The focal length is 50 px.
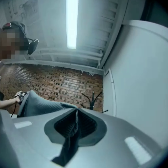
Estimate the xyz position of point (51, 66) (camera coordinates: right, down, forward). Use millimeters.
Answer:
(-1038, -563, 1362)

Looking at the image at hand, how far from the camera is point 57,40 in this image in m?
1.077

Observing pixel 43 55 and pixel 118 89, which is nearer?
pixel 118 89

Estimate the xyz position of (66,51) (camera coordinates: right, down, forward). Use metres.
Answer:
(-0.462, -0.905, 1.198)

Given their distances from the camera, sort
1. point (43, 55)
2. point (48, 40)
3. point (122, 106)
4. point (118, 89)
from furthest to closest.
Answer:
point (43, 55) → point (48, 40) → point (118, 89) → point (122, 106)

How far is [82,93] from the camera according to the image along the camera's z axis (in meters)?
0.725

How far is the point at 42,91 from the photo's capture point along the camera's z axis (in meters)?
0.948

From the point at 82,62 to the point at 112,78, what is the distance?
1.151 meters

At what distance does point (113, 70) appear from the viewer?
3.089 feet

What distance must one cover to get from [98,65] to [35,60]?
7.006 ft

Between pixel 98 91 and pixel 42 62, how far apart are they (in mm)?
1996

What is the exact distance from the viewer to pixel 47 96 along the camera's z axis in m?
0.931

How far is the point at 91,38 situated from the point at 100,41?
25.1 centimetres

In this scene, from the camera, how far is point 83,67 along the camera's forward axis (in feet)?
4.915

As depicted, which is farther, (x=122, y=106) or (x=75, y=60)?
(x=75, y=60)

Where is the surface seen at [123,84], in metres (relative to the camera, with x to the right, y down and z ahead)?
(0.555, 0.001, 0.620)

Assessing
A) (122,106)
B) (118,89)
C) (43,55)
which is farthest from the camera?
(43,55)

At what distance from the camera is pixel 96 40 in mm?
1049

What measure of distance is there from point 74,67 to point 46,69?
0.883 m

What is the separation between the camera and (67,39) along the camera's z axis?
73.5 centimetres

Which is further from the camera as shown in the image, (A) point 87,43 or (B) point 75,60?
(B) point 75,60

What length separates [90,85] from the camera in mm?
1230

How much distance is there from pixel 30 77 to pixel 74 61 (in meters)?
1.555
